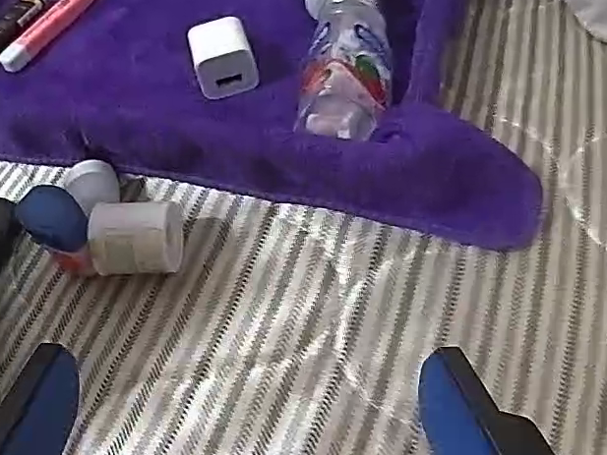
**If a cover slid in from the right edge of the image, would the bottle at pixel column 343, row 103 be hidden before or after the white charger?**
before

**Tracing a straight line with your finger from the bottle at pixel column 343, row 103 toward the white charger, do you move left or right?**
left

